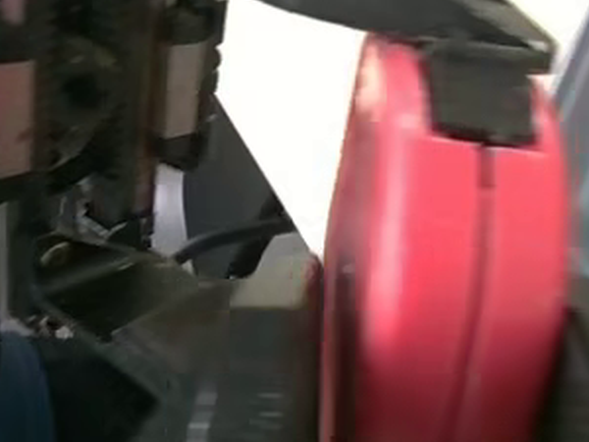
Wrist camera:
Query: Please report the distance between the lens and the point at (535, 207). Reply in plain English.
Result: I'd say 3 inches.
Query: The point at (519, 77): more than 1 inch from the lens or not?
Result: Yes
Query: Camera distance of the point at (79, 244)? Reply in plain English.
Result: Maybe 6 inches.
